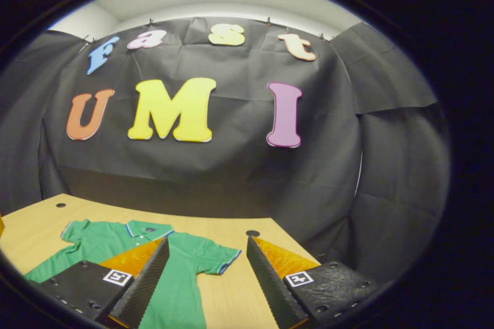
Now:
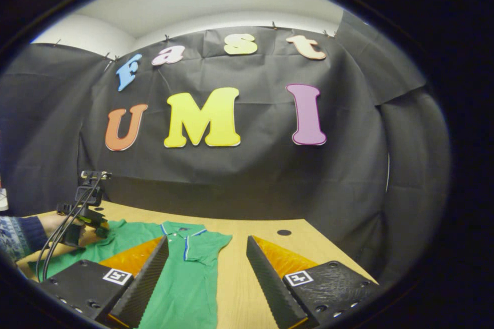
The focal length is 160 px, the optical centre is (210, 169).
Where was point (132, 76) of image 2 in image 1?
[104, 59]
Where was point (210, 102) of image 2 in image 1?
[183, 92]
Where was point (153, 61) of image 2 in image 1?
[129, 44]
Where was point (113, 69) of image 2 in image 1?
[87, 51]
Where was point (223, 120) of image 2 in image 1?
[195, 112]
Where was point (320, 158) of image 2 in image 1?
[292, 160]
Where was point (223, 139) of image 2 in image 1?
[193, 134]
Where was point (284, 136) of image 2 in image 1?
[258, 136]
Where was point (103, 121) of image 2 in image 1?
[67, 106]
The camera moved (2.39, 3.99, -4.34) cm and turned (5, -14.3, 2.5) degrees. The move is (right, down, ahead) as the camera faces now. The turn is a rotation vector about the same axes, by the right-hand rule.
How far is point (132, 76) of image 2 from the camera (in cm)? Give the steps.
In image 1: (104, 59)
Lens distortion: too large to triangulate
Depth ~ 79.8 cm
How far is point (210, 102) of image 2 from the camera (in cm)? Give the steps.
In image 1: (183, 92)
Lens distortion: too large to triangulate
Depth ~ 65.9 cm
